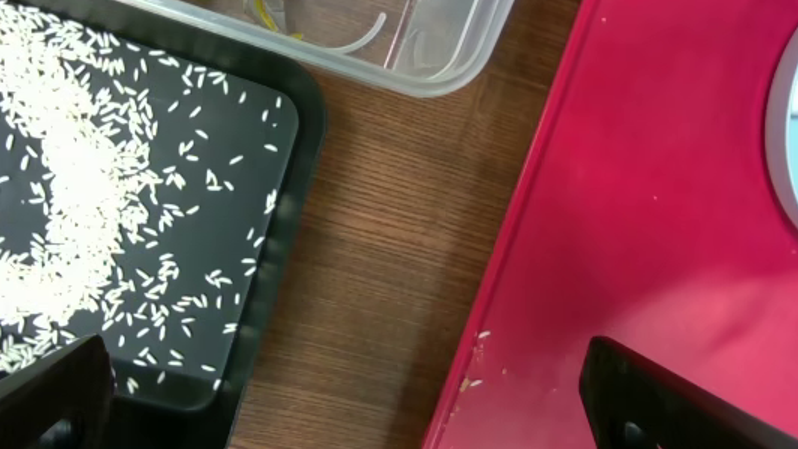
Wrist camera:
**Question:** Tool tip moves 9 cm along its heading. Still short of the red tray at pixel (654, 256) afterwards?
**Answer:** yes

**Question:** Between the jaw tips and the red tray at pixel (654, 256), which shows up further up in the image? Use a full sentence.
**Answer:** The red tray at pixel (654, 256) is further up in the image.

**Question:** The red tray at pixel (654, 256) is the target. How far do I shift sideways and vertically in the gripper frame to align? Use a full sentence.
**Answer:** Aligning the claw with the red tray at pixel (654, 256) in the gripper's own frame takes 165 mm right and 75 mm down.

